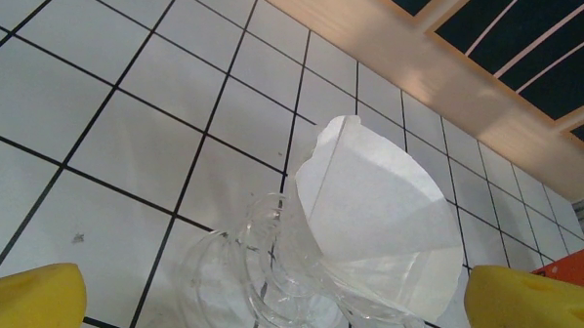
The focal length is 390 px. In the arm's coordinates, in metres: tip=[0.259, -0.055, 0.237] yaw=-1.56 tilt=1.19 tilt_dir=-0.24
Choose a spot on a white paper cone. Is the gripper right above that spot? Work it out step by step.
White paper cone: pixel (379, 209)
Going straight down, the gripper lands: below the picture
Gap right in the picture: about 0.114 m
Gap up in the picture: about 0.081 m
Picture right, in the arm's axes = (cos(yaw), sin(yaw)) = (cos(-1.56), sin(-1.56)) = (0.011, -1.000)
Picture up, in the arm's axes = (-sin(yaw), cos(yaw)) = (1.000, 0.011)
Move = gap right * picture right + gap up * picture up = 0.114 * (0.011, -1.000) + 0.081 * (1.000, 0.011) = (0.082, -0.113) m
Target = tip + move = (0.259, -0.055) + (0.082, -0.113) = (0.341, -0.168) m
Distance to move = sqrt(0.082^2 + (-0.113)^2) = 0.140 m
Lined up (within 0.02 m)? 0.140 >= 0.02, so no
